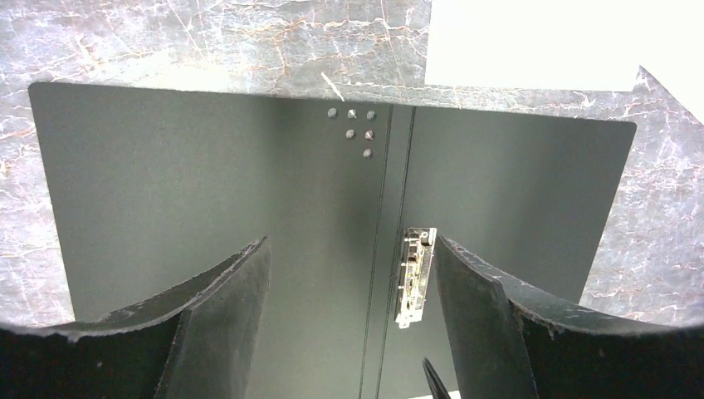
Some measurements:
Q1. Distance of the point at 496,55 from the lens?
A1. I'd say 0.286 m.

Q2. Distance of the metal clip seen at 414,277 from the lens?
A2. I'd say 0.340 m.

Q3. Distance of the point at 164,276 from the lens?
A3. I'd say 0.279 m.

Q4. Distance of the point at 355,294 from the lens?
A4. I'd say 0.331 m.

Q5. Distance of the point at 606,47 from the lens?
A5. I'd say 0.309 m.

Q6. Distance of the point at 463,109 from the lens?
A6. I'd say 0.296 m.

